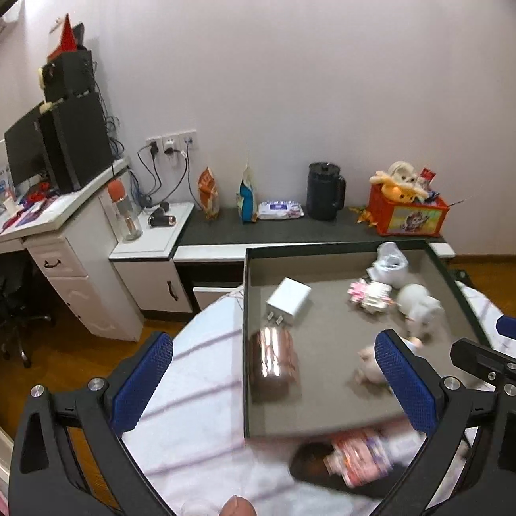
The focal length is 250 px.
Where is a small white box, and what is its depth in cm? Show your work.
Position in the image: (289, 296)
Endpoints: (277, 318), (296, 281)
Size in pixels = sqrt((296 - 277)^2 + (318 - 281)^2) = 42 px
Actual size: about 5.4 cm
Distance from the camera = focal length * actual size / size in pixels = 250 * 5.4 / 42 = 32.1 cm
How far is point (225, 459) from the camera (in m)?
0.177
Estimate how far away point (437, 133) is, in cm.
84.5
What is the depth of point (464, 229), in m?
1.192
